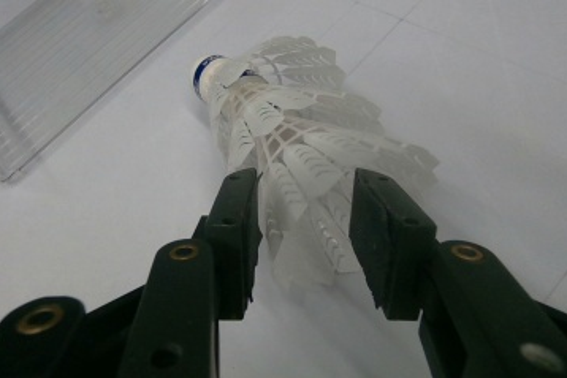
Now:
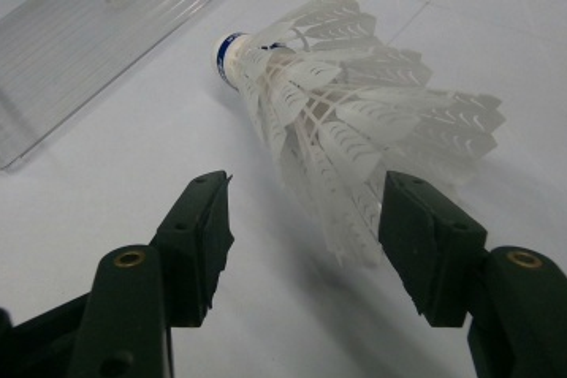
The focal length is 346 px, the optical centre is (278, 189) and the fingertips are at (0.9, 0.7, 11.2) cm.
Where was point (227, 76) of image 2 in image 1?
[203, 98]
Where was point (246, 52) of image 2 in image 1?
[217, 78]
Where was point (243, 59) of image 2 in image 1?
[215, 84]
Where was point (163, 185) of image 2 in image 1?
[147, 201]
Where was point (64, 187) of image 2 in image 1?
[58, 200]
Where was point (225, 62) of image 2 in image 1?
[201, 85]
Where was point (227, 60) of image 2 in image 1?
[202, 83]
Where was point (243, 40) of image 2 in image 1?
[216, 65]
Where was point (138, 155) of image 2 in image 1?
[125, 171]
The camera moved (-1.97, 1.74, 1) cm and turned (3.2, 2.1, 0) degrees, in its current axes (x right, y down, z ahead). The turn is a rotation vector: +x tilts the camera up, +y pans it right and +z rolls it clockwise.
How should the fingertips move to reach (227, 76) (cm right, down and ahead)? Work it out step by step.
Same point in image 1: (203, 98)
Lens distortion: small
Without the rotation = (203, 98) rotated by (-3.2, -2.1, 0) degrees = (191, 118)
Shift in y = 118 − 76 = 42 px
Pixels from centre = 118 − 189 = -71 px
Depth = (focal length × move down − pixels from centre × move ahead) ÷ shift = (346 × 1.74 − (-71) × 1) ÷ 42 = (602.04 − (-71)) ÷ 42 = 673.04 ÷ 42 = 16.0 cm
Right of the camera = (x − centre x) × depth ÷ focal length = (227 − 278) × 16.0 ÷ 346 = -2.4 cm
Down from the camera = (y − centre y) × depth ÷ focal length = (76 − 189) × 16.0 ÷ 346 = -5.2 cm
Offset = (right, down, depth) − fingertips = (-2.4, -5.2, 16.0) − (0.9, 0.7, 11.2) = (-3.3, -5.9, 4.8) cm
Is that point where the fingertips would close? no
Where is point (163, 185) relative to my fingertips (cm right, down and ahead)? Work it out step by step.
Same point in image 1: (147, 201)
Lens distortion: small
Without the rotation = (147, 201) rotated by (-3.2, -2.1, 0) degrees = (132, 221)
Shift in y = 221 − 185 = 36 px
Pixels from centre = 221 − 189 = 32 px
Depth = (focal length × move down − pixels from centre × move ahead) ÷ shift = (346 × 1.74 − 32 × 1) ÷ 36 = (602.04 − 32) ÷ 36 = 570.04 ÷ 36 = 15.8 cm
Right of the camera = (x − centre x) × depth ÷ focal length = (163 − 278) × 15.8 ÷ 346 = -5.3 cm
Down from the camera = (y − centre y) × depth ÷ focal length = (185 − 189) × 15.8 ÷ 346 = -0.2 cm
Offset = (right, down, depth) − fingertips = (-5.3, -0.2, 15.8) − (0.9, 0.7, 11.2) = (-6.2, -0.9, 4.6) cm
Is that point where the fingertips would close? no
